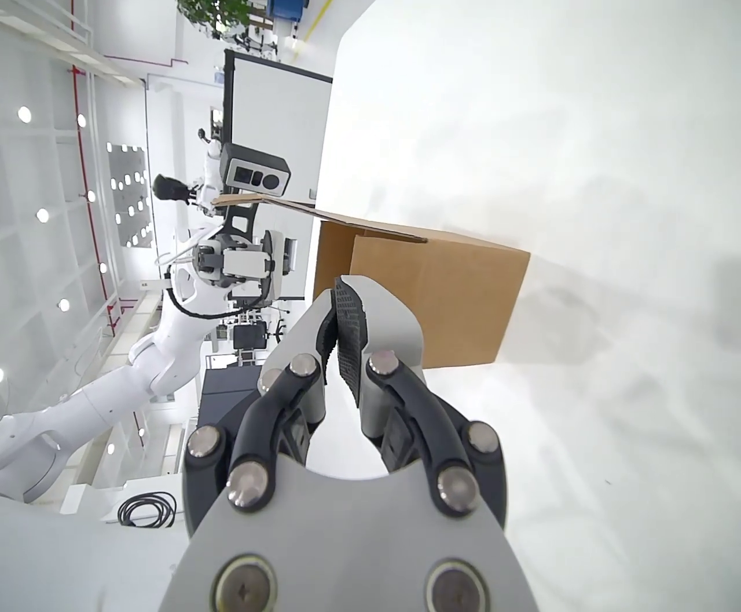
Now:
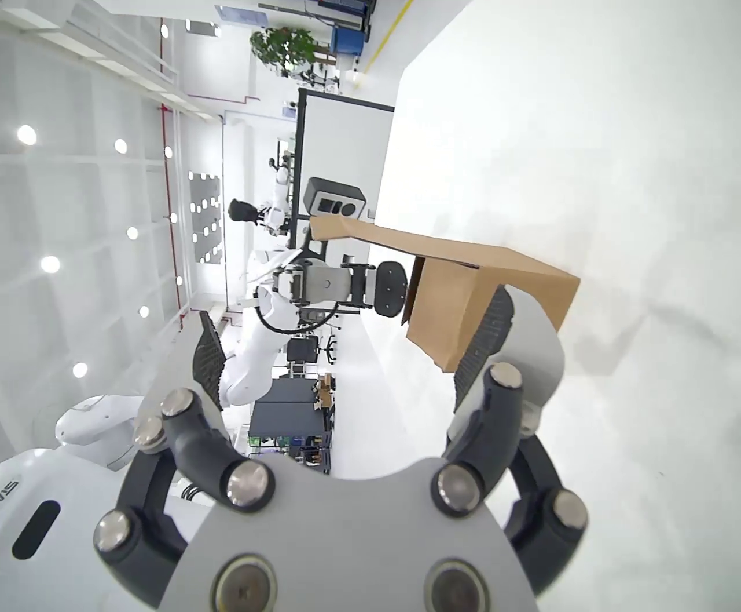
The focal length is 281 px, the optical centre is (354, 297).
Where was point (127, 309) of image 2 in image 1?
[44, 302]
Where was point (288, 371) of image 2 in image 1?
[237, 358]
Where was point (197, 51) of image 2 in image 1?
[114, 6]
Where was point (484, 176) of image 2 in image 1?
[421, 155]
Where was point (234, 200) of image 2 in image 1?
[159, 176]
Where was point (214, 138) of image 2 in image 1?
[136, 105]
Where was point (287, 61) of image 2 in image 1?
[218, 22]
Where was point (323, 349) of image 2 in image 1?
[272, 334]
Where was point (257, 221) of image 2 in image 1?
[188, 200]
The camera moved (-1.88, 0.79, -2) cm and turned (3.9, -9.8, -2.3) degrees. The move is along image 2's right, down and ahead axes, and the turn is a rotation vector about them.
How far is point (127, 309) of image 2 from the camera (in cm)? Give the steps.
Match in image 1: (44, 302)
Lens distortion: too large to triangulate
Estimated depth ≈ 463.0 cm
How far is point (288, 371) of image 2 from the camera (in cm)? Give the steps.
Match in image 1: (237, 358)
Lens distortion: small
Corrected for the turn = (237, 358) rotated by (-3.9, 9.8, 2.3) degrees = (286, 371)
Disparity in x = 286 - 288 = -2 px, too small to triangulate
Estimated depth ≈ 487.7 cm
